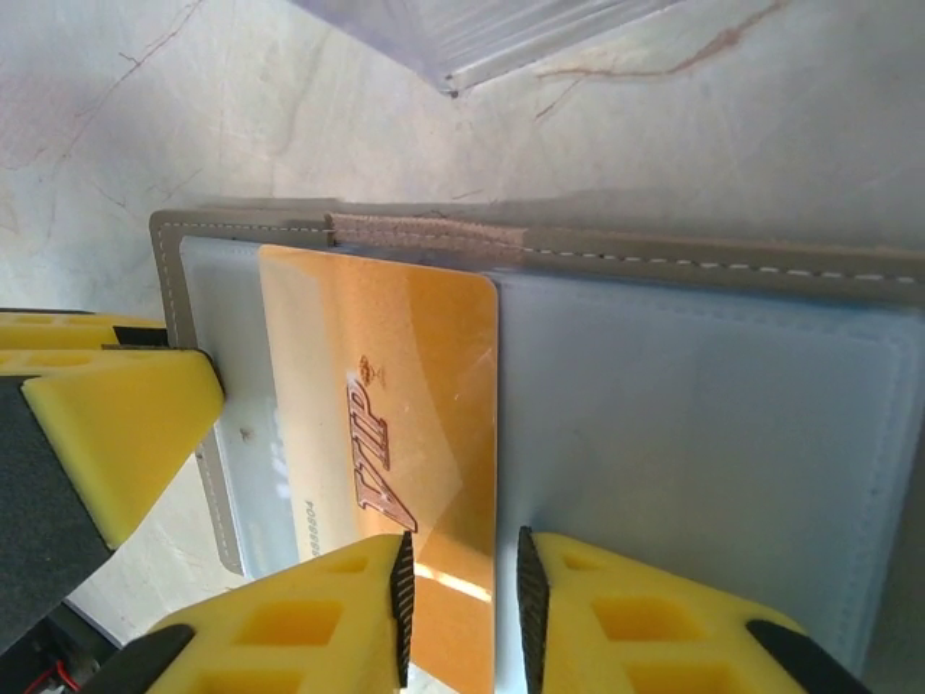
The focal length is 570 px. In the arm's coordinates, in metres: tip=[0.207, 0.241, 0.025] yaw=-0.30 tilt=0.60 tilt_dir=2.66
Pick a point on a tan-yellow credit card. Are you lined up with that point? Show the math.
Tan-yellow credit card: at (383, 363)
Spot straight below the gripper: (486, 540)
Gap right in the image ≈ -0.021 m
Gap up in the image ≈ 0.028 m
Image right, in the arm's axes = (cos(yaw), sin(yaw)) = (cos(-0.30), sin(-0.30)) = (0.955, -0.296)
Image up, in the arm's axes = (-sin(yaw), cos(yaw)) = (0.296, 0.955)
Move = gap right × image right + gap up × image up = -0.021 × (0.955, -0.296) + 0.028 × (0.296, 0.955) = (-0.012, 0.033) m
Goal = tip + move = (0.207, 0.241) + (-0.012, 0.033) = (0.195, 0.274) m
Distance to move = √((-0.012)² + 0.033²) = 0.035 m
Lined up (within 0.02 m)? 0.035 ≥ 0.02, so no
